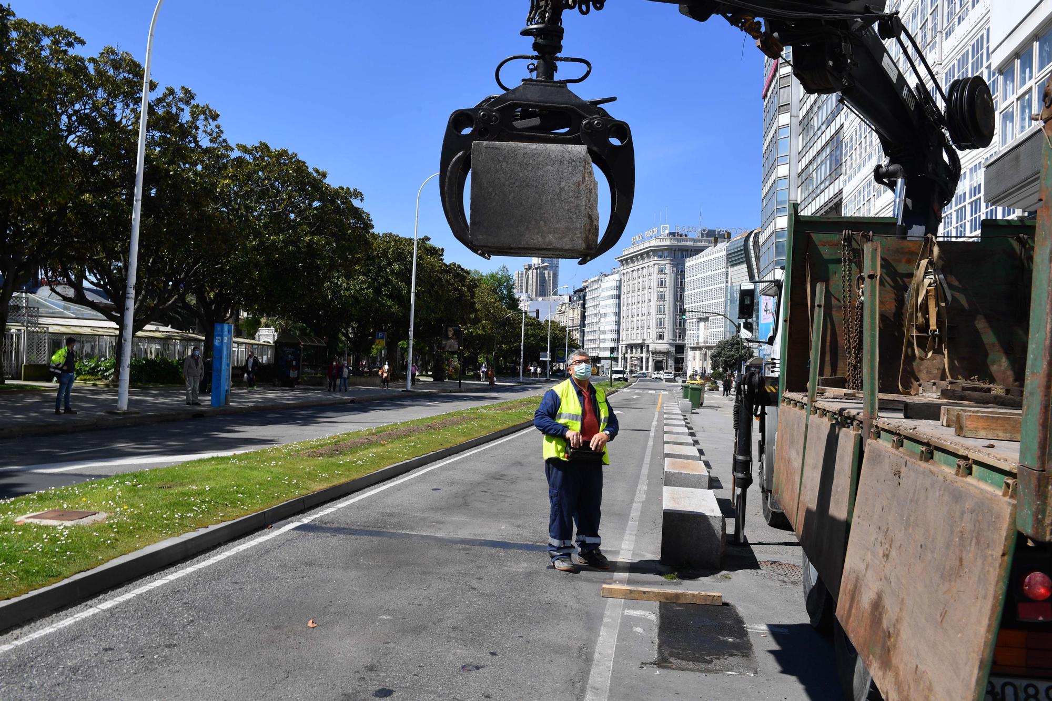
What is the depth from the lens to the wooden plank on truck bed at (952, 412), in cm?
347.3
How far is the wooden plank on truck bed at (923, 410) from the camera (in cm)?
428.1
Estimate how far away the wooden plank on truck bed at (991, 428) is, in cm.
311.1
